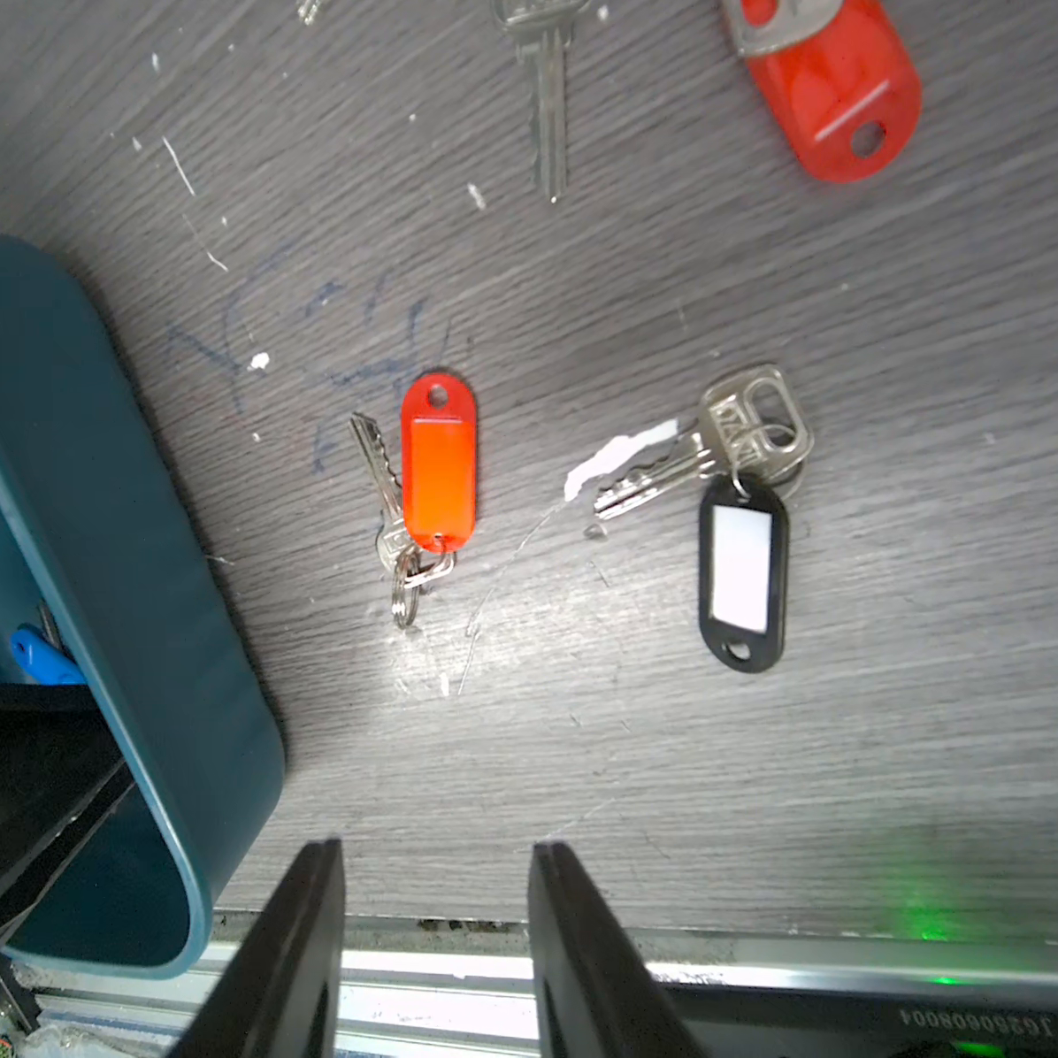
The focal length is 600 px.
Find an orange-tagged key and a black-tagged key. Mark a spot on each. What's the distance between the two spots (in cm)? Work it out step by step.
Orange-tagged key: pixel (439, 410), depth ≈ 17.0 cm
Black-tagged key: pixel (746, 525), depth ≈ 14.7 cm
Offset in the image plane ≈ 8.2 cm
Depth offset = 17.0 − 14.7 = 2.3 cm
Straight-line distance = √(offset in the image plane² + depth offset²) = √(8.2² + 2.3²) = 8.5 cm
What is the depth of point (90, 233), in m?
0.200
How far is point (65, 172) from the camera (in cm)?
19.6
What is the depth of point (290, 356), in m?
0.186
